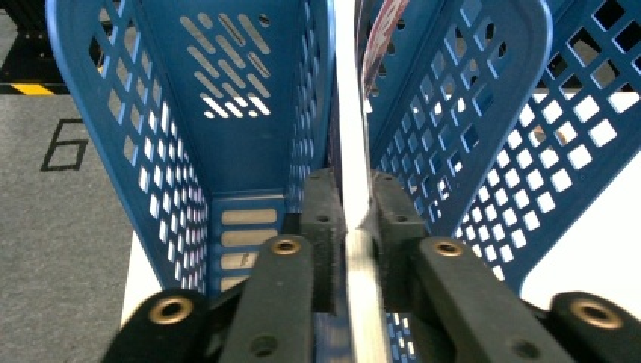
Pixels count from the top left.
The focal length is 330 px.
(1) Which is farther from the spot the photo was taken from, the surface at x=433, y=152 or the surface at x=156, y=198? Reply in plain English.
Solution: In terms of distance to the camera, between the surface at x=433, y=152 and the surface at x=156, y=198 the larger belongs to the surface at x=433, y=152.
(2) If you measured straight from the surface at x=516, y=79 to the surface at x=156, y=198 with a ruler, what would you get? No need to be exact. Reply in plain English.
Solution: As the crow flies, the surface at x=516, y=79 to the surface at x=156, y=198 is 18 cm.
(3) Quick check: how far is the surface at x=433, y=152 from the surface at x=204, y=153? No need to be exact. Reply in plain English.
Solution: The distance of the surface at x=433, y=152 from the surface at x=204, y=153 is about 19 cm.
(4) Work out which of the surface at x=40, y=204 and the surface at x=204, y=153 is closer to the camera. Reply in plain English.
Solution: In the depth comparison of the surface at x=40, y=204 and the surface at x=204, y=153, the closer one is the surface at x=204, y=153.
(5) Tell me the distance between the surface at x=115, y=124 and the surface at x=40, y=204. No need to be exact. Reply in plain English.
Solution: The surface at x=115, y=124 and the surface at x=40, y=204 sit about 117 cm from each other.
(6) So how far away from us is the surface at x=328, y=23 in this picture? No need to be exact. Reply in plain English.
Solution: Measured from the camera, the surface at x=328, y=23 is 10 cm away.
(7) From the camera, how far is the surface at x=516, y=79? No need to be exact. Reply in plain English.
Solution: Looking through the camera, the surface at x=516, y=79 is about 14 cm away.
